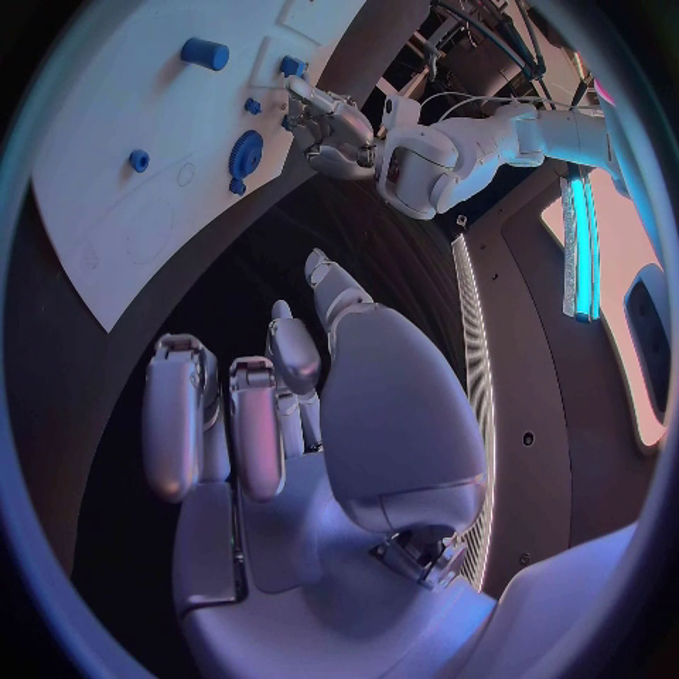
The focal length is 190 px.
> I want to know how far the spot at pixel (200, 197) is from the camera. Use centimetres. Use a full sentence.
Relative to the camera, the spot at pixel (200, 197) sits at a depth of 17.9 centimeters.
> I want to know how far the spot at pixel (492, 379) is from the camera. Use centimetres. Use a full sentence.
Relative to the camera, the spot at pixel (492, 379) sits at a depth of 112.5 centimeters.
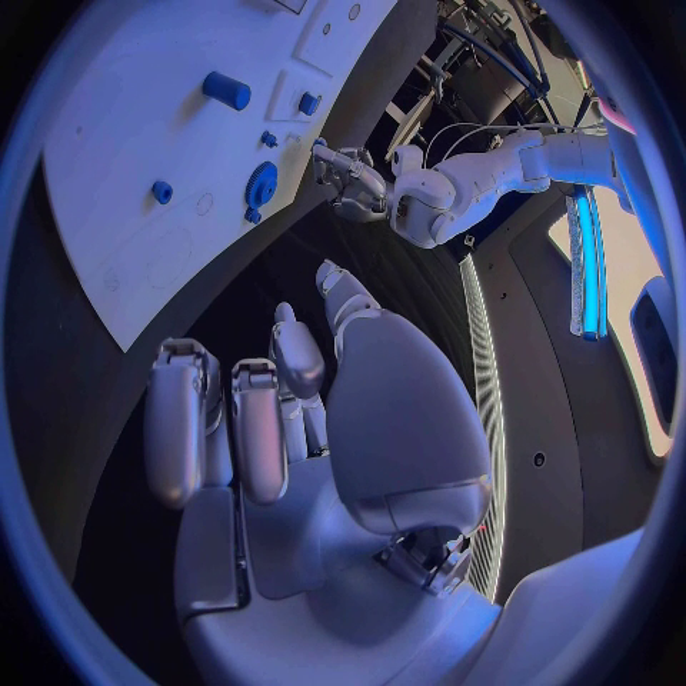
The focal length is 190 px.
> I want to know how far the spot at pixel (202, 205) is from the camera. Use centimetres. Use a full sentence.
Relative to the camera, the spot at pixel (202, 205) sits at a depth of 15.6 centimeters.
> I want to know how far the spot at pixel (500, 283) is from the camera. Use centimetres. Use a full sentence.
Relative to the camera, the spot at pixel (500, 283) sits at a depth of 163.2 centimeters.
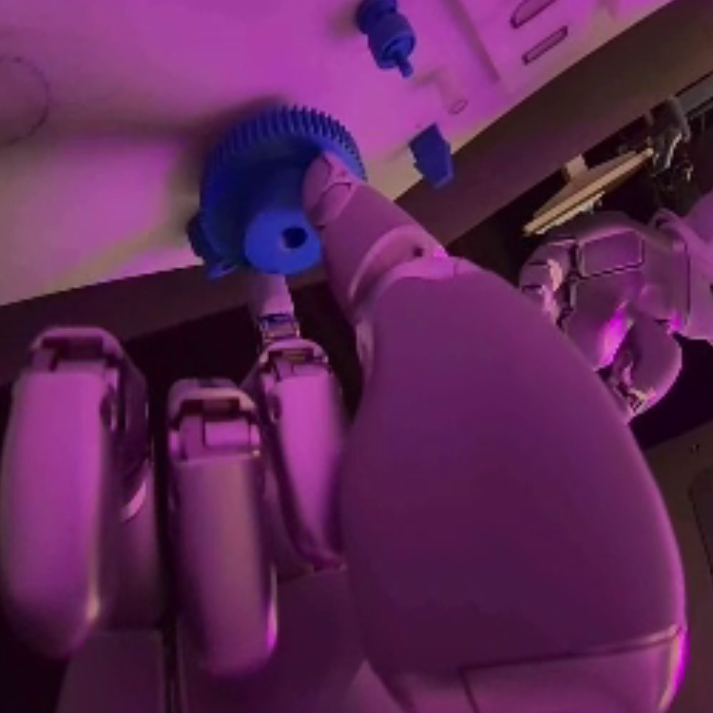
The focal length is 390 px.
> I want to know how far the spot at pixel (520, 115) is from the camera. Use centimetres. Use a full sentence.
Relative to the camera, the spot at pixel (520, 115) sits at a depth of 23.7 centimeters.
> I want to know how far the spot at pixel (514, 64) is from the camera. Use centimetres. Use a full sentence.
Relative to the camera, the spot at pixel (514, 64) sits at a depth of 14.7 centimeters.
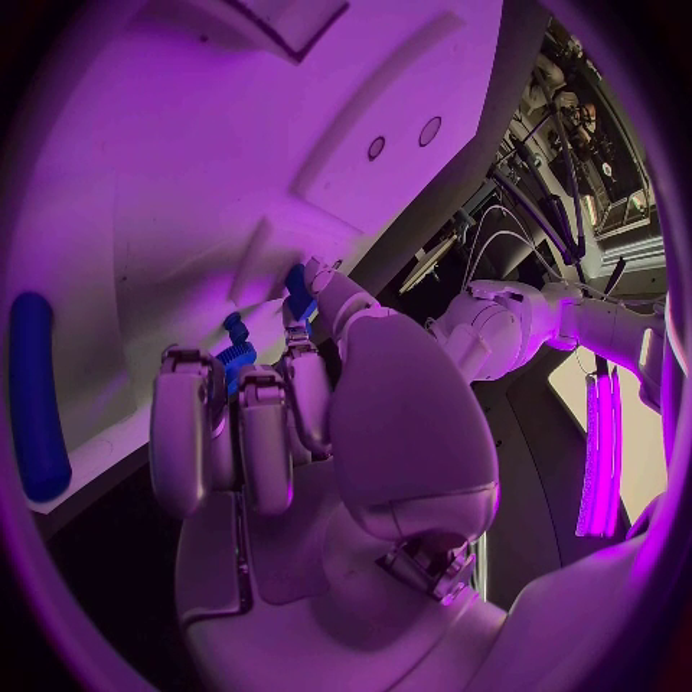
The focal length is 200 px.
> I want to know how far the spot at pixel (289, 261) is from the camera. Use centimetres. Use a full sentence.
Relative to the camera, the spot at pixel (289, 261) sits at a depth of 11.4 centimeters.
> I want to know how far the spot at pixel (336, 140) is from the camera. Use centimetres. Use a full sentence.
Relative to the camera, the spot at pixel (336, 140) sits at a depth of 6.6 centimeters.
